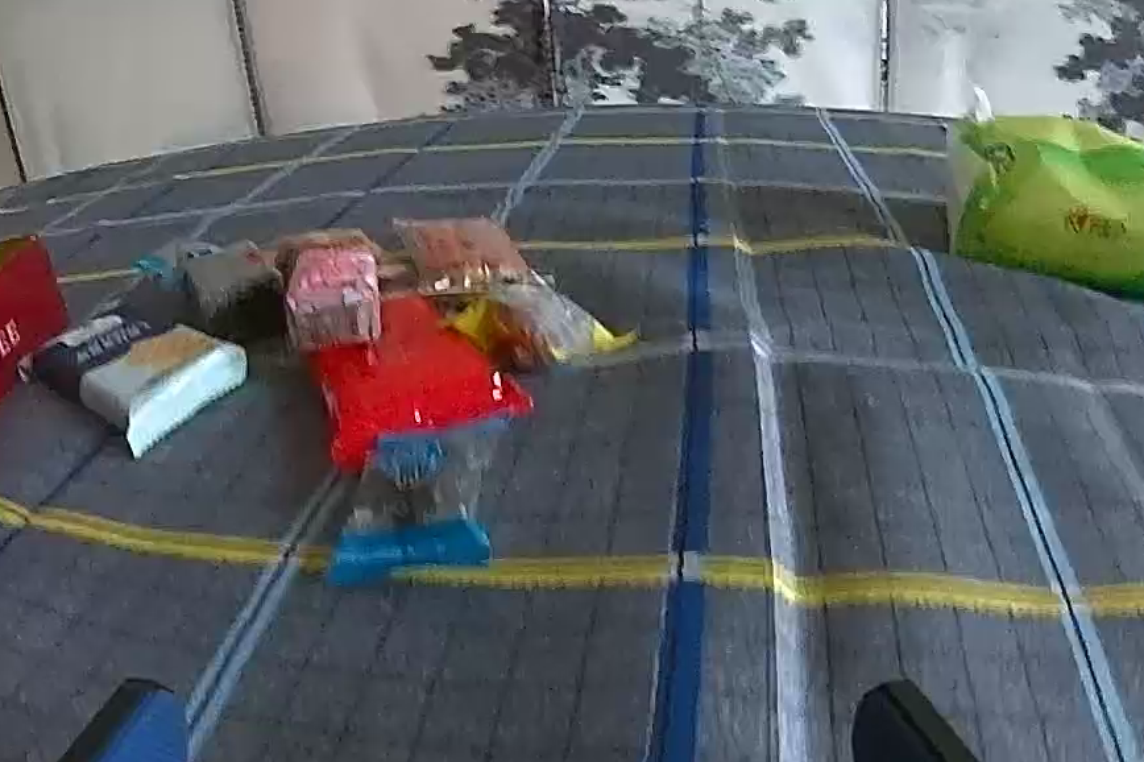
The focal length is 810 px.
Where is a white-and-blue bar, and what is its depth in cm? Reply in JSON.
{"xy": [144, 371], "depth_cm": 28.2}
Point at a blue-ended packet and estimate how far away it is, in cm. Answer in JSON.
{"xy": [414, 516], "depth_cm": 20.1}
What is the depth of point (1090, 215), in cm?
28.0
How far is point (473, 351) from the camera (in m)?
0.270
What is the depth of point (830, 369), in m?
0.255
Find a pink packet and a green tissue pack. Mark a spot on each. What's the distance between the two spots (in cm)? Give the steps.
Pink packet: at (335, 298), depth ~ 27.5 cm
Green tissue pack: at (1080, 212), depth ~ 28.2 cm
Gap in the image plane ~ 31.5 cm
Depth gap = 28.2 - 27.5 = 0.7 cm
Distance = sqrt(gap in the image plane**2 + depth gap**2) = sqrt(31.5**2 + 0.7**2) = 31.5 cm
